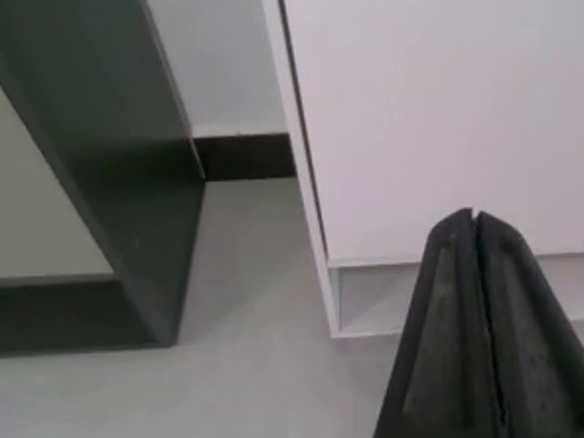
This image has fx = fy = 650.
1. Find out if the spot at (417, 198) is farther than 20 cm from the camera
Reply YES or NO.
YES
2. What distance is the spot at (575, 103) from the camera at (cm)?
~42.8 cm
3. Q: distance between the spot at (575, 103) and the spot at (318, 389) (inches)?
~14.2 in
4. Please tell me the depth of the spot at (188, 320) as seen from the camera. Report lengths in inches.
~27.9 in
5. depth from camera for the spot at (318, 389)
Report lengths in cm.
~62.7 cm
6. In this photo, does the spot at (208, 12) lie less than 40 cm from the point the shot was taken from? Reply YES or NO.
NO
